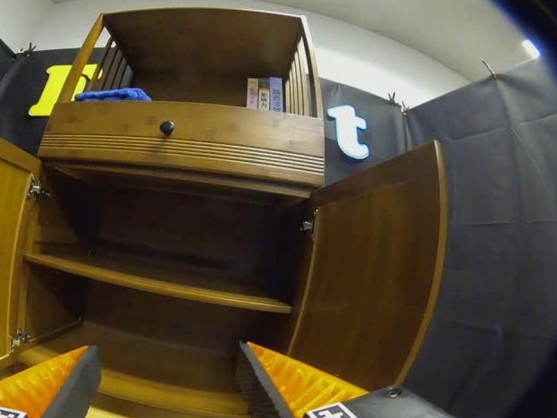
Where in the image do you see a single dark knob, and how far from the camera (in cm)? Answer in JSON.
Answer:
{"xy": [169, 128], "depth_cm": 45.9}

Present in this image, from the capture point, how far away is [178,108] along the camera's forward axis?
1.610 ft

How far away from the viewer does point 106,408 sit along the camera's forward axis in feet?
1.299

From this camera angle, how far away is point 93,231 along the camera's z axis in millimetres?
680

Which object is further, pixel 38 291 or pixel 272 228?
pixel 272 228

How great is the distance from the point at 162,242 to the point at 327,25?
85.16 inches

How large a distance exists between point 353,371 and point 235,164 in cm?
39.3

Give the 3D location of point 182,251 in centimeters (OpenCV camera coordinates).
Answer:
(-26.4, 13.8, 75.7)

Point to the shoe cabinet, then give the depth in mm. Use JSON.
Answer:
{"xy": [181, 160], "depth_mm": 466}

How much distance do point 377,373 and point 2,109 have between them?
148.2 cm

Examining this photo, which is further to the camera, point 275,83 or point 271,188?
point 275,83

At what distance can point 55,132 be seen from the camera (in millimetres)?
425

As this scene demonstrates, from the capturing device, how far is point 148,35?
0.715 metres

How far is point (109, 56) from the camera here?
0.815m

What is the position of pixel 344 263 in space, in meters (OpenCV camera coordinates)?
(0.094, 0.079, 0.378)

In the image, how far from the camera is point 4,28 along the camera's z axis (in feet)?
2.963

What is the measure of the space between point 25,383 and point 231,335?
81.9 centimetres

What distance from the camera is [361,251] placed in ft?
1.128

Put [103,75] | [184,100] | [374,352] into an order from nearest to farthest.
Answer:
[374,352]
[103,75]
[184,100]
